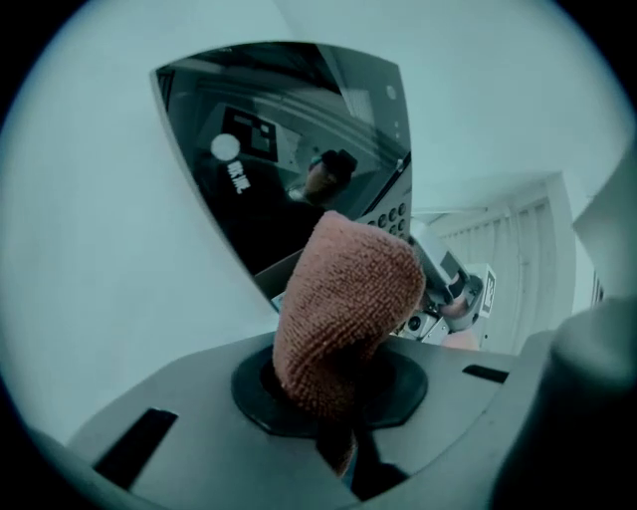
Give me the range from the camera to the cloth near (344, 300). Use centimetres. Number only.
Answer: 5.8
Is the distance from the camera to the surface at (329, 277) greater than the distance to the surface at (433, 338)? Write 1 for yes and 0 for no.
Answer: 0
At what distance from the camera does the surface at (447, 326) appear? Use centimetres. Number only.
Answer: 13.4
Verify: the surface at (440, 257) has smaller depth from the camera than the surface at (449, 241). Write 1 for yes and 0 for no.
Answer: 1
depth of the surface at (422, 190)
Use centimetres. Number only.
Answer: 107.1
